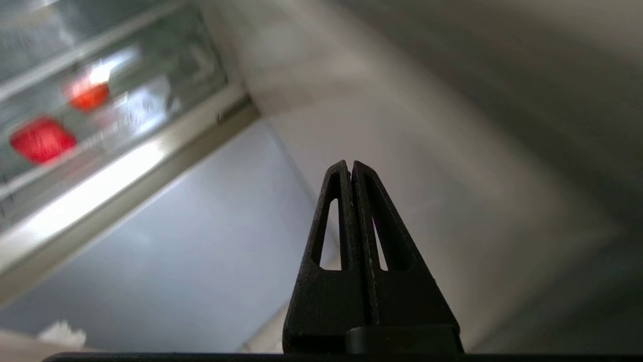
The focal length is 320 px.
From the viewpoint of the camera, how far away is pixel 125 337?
706mm

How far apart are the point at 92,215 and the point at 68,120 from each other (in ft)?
0.542

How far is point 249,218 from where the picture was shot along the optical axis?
0.783 metres

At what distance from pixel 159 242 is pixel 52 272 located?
0.165m

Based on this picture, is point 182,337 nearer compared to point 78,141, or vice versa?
point 78,141

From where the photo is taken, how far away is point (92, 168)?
0.555 metres

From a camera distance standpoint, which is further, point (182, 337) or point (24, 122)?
point (182, 337)

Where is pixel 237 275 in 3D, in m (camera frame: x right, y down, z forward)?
(-0.229, 0.253, 0.874)

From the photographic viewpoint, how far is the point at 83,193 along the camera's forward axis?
55.0 centimetres

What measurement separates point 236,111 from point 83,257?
1.225ft

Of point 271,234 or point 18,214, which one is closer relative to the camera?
point 18,214

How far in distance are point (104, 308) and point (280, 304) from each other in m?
0.631

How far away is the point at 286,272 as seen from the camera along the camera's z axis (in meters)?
1.057

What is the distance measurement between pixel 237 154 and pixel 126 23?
0.907ft

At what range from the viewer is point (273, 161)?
733mm

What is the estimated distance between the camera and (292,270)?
1.080 m

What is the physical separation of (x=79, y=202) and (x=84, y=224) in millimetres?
40

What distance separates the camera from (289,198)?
0.850 metres

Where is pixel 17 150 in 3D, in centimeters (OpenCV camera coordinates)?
(-47.7, -4.9, 50.5)

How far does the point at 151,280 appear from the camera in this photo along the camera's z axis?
666 millimetres

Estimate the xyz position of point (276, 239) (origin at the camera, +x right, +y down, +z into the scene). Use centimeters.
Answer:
(-13.0, 16.2, 91.1)
